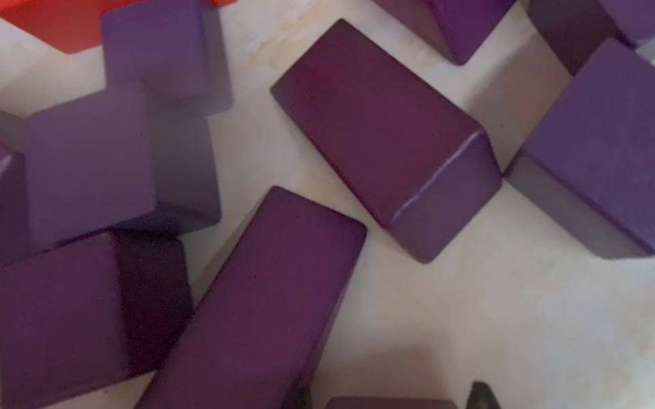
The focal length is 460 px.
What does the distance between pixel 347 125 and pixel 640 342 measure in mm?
83

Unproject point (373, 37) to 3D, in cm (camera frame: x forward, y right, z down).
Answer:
(12.5, 1.3, -4.5)

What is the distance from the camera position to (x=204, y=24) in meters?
0.124

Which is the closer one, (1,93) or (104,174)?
(104,174)

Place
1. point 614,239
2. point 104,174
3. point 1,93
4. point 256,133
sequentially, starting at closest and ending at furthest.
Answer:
point 614,239 < point 104,174 < point 256,133 < point 1,93

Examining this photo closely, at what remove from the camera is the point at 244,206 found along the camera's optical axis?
13.0 centimetres

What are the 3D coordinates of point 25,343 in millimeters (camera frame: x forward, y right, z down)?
(107, -61, 26)

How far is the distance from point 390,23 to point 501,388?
0.093 meters

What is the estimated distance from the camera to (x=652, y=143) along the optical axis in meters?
0.079

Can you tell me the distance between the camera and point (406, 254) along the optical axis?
118 millimetres

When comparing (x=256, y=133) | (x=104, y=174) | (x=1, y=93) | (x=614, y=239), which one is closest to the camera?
(x=614, y=239)

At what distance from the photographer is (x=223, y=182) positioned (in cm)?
13.3

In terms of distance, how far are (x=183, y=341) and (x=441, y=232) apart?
0.062 meters

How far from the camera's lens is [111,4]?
5.04 inches

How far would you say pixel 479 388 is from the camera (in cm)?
9.2

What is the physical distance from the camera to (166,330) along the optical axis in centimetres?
11.5

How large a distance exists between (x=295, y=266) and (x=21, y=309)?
0.057m

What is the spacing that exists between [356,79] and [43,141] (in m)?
0.073

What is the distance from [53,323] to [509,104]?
11.4cm

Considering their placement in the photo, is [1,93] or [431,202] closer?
[431,202]

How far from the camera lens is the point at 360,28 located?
12.7cm

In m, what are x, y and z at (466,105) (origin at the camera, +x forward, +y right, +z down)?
(0.118, 0.038, -0.025)

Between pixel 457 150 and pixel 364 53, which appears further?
pixel 364 53
